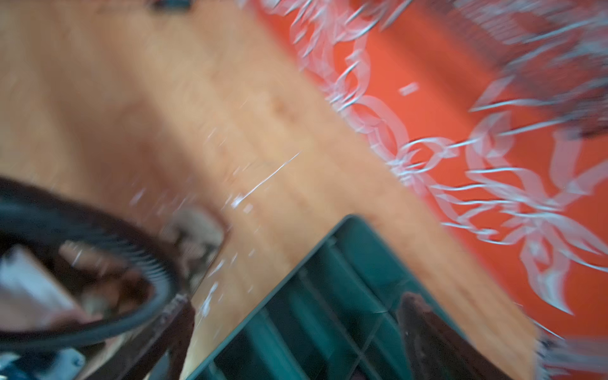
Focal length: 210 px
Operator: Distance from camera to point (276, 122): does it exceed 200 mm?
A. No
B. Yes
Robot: B
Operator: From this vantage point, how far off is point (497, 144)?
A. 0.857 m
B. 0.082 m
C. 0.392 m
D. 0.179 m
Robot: C
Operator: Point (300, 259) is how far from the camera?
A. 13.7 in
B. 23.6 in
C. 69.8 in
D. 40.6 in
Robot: A
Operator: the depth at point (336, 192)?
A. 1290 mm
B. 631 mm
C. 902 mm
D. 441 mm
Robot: D
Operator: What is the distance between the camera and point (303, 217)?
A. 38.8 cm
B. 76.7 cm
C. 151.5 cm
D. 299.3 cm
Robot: A
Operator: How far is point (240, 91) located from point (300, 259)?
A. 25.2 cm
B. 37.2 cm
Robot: B
